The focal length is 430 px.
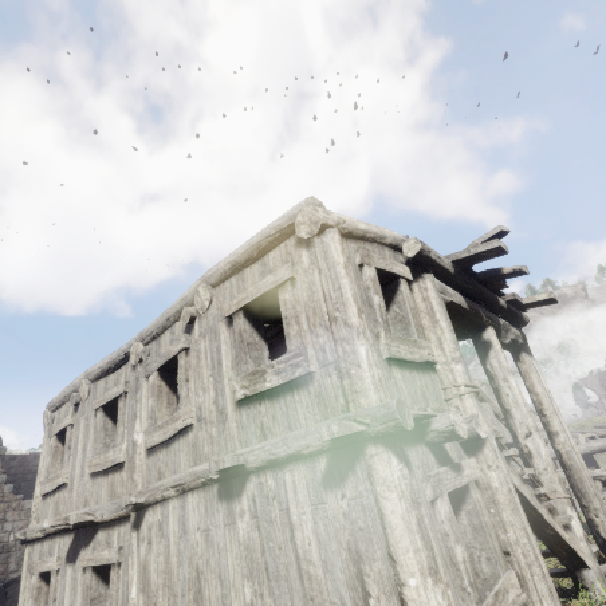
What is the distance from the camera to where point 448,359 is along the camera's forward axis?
5.95m

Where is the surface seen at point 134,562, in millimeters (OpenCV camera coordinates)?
(-2482, 3841, 6173)

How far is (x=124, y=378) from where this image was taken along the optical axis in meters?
8.12

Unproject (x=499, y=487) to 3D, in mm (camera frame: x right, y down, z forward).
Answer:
(2399, 2262, 5145)

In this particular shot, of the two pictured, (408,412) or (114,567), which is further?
(114,567)

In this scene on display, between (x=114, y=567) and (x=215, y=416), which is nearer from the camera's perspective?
(x=215, y=416)

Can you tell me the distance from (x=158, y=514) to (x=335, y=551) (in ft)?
10.6

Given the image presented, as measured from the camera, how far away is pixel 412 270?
6726 millimetres

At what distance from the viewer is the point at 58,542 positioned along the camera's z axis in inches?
322

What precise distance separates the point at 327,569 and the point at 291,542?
513 millimetres

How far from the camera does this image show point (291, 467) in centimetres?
463

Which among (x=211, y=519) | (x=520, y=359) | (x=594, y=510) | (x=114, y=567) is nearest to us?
(x=211, y=519)

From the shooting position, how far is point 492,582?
14.5 ft

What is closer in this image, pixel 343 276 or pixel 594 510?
pixel 343 276

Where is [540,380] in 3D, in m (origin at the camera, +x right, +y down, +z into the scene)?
(5.15, 1.69, 9.22)

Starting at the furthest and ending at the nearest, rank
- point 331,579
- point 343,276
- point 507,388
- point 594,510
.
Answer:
1. point 594,510
2. point 507,388
3. point 343,276
4. point 331,579

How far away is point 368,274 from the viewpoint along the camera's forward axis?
5493 millimetres

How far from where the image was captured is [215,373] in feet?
19.8

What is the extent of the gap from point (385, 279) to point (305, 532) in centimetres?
349

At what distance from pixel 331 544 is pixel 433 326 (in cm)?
334

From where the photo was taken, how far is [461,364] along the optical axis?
5.94 metres

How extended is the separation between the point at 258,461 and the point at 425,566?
2075 mm

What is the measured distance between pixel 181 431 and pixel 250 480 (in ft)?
5.62
